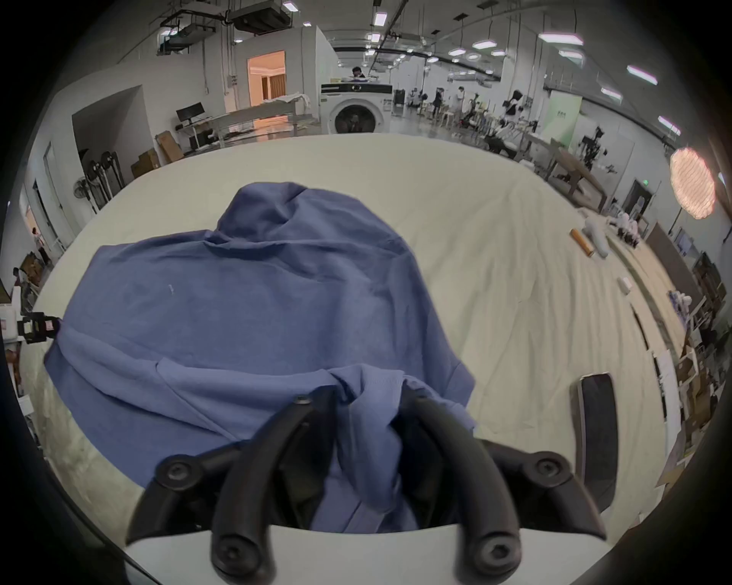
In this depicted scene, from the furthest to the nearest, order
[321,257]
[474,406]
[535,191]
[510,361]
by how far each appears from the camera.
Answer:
[535,191] > [321,257] > [510,361] > [474,406]

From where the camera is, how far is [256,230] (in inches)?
8.47

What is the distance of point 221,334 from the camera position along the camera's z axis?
162 millimetres

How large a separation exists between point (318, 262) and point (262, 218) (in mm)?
90

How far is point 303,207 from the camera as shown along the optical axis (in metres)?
0.240

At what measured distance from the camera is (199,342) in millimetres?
155

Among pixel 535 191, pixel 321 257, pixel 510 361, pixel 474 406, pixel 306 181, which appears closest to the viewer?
pixel 474 406

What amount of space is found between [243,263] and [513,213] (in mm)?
436

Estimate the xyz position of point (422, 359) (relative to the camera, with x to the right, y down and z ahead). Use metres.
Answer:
(0.042, 0.050, 0.154)

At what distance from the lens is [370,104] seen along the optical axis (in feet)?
4.366

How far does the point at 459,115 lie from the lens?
5.421 metres

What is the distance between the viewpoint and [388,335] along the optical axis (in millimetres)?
169

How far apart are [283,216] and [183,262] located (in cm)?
14.6

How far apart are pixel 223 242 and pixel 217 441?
210mm

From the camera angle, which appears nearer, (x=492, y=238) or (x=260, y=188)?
(x=260, y=188)

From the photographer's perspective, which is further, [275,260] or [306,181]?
[306,181]

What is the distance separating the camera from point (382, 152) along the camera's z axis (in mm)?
481

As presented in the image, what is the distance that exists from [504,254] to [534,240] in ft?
0.335

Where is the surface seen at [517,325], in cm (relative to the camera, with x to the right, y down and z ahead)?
(15.0, 3.2, 18.0)

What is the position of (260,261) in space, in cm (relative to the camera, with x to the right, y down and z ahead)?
(-11.2, -3.4, 21.0)

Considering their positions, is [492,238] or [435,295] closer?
[435,295]

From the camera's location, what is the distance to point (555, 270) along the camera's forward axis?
9.24 inches

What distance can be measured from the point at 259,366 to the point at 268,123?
719.4cm
